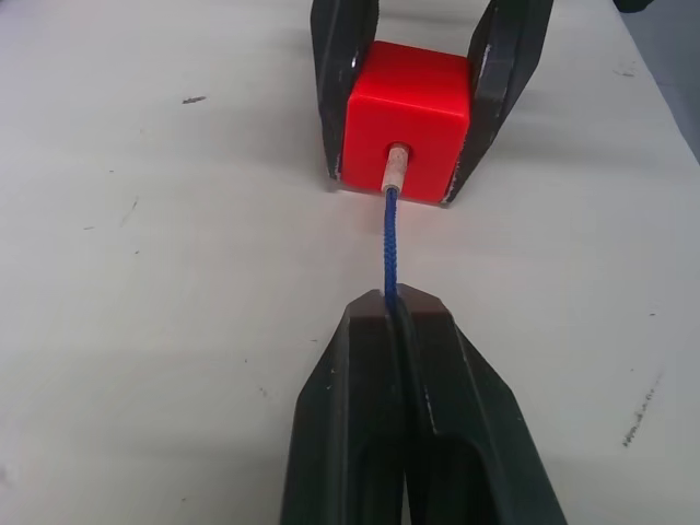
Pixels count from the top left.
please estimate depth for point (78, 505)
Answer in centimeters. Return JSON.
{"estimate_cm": 8}
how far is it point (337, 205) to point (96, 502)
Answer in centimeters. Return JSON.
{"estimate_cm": 9}
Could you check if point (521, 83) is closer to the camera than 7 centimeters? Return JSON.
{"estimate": false}
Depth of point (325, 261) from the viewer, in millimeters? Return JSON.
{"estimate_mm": 110}
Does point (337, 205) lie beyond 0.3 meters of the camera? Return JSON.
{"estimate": false}
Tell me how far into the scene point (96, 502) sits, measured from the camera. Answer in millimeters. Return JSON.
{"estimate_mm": 81}
